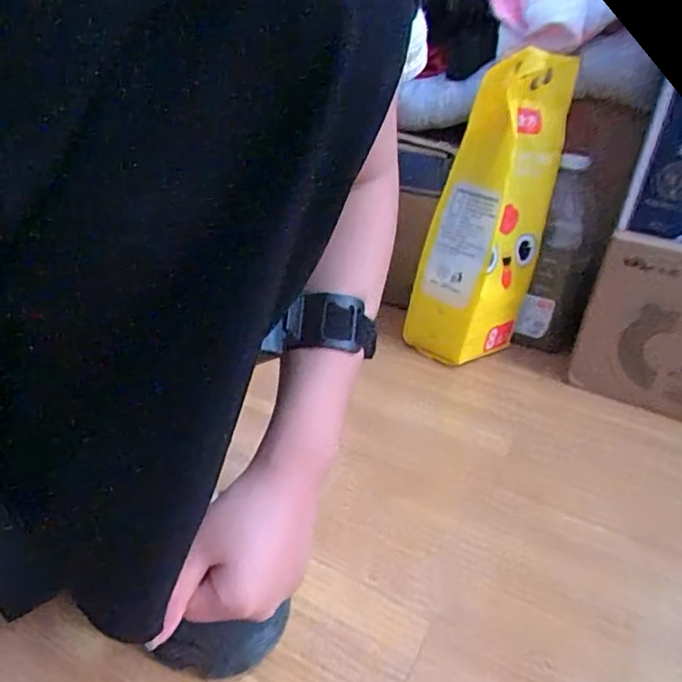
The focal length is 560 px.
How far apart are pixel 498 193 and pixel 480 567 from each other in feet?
1.533

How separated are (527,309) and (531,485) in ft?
1.251

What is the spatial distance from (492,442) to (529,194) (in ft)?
1.232

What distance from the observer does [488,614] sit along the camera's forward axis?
0.430 meters

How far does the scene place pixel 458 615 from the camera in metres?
0.420

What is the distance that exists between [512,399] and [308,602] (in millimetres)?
458

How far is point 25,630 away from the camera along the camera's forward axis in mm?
363

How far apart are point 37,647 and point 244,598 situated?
156 millimetres

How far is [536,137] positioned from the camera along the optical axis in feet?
2.511

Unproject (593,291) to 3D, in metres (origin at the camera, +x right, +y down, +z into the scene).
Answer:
(0.358, -0.070, 0.798)

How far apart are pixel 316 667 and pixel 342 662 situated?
0.059 ft

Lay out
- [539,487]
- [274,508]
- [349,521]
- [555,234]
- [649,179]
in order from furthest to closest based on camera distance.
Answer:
[555,234], [649,179], [539,487], [349,521], [274,508]

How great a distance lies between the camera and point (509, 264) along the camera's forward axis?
80.1 cm

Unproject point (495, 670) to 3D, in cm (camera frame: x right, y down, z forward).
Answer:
(10.6, 22.5, 38.5)

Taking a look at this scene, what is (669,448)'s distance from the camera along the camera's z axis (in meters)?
0.666

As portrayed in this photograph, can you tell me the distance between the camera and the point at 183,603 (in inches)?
12.37

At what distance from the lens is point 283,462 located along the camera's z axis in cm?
33.0

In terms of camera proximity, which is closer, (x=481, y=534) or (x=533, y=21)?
(x=481, y=534)

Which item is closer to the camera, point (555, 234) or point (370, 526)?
point (370, 526)

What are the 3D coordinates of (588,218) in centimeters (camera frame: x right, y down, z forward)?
(35.7, -17.7, 81.0)

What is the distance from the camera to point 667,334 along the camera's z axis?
2.350ft

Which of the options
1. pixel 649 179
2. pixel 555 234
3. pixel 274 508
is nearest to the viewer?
pixel 274 508
